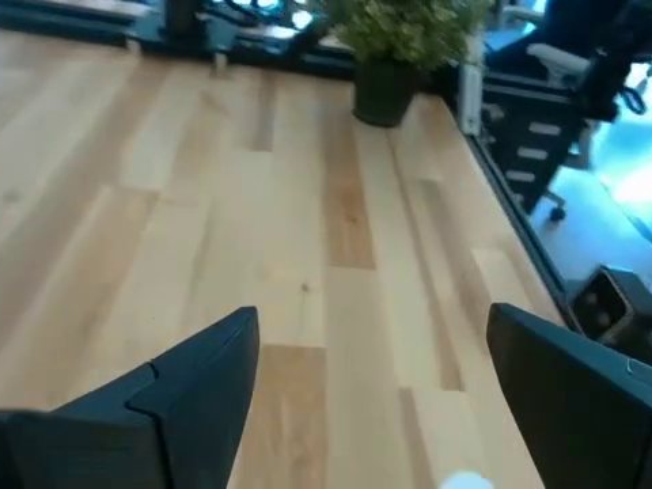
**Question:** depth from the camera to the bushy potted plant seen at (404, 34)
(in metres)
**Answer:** 0.392 metres

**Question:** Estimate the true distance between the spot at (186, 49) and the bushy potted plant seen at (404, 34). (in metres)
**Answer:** 0.309 metres

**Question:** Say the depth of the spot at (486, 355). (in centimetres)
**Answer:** 29.3 centimetres

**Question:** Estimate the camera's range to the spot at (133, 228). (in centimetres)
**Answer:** 32.9 centimetres

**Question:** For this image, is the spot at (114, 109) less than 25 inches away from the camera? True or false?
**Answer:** True

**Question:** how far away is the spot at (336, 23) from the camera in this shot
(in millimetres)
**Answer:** 430 millimetres

